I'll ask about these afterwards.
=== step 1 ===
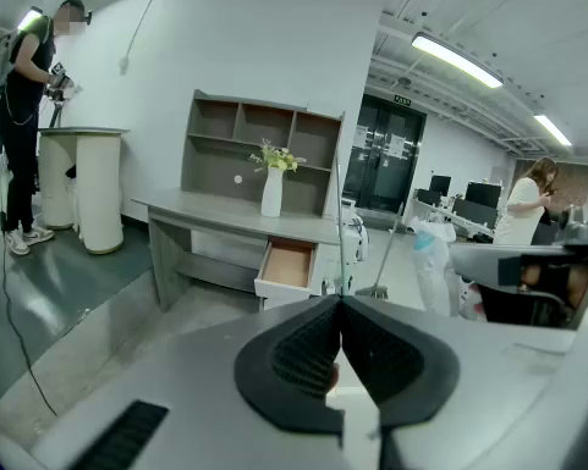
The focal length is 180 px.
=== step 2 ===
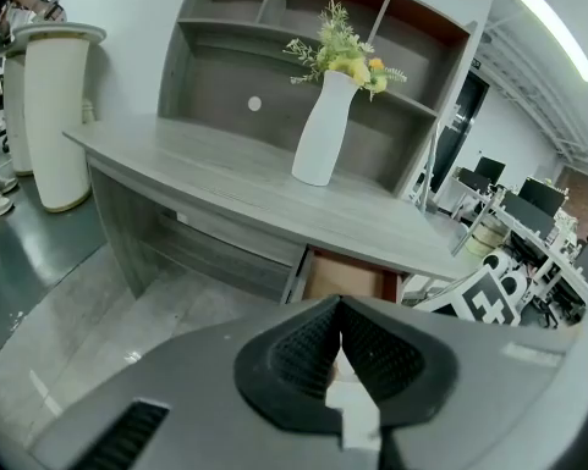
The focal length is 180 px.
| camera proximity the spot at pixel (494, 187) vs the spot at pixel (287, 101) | The spot at pixel (287, 101) |
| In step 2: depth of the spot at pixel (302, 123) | 55 centimetres |
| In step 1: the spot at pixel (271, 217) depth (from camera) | 89 centimetres |
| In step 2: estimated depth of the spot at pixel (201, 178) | 30 centimetres |
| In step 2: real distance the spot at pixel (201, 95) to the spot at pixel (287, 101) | 35 centimetres |
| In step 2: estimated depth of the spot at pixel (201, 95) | 56 centimetres |
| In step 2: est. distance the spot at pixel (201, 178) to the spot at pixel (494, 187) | 336 centimetres |
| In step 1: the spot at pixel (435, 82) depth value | 171 centimetres |
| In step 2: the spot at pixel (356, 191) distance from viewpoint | 44 centimetres |
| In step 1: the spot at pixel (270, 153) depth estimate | 79 centimetres |
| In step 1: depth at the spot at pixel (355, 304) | 10 centimetres |
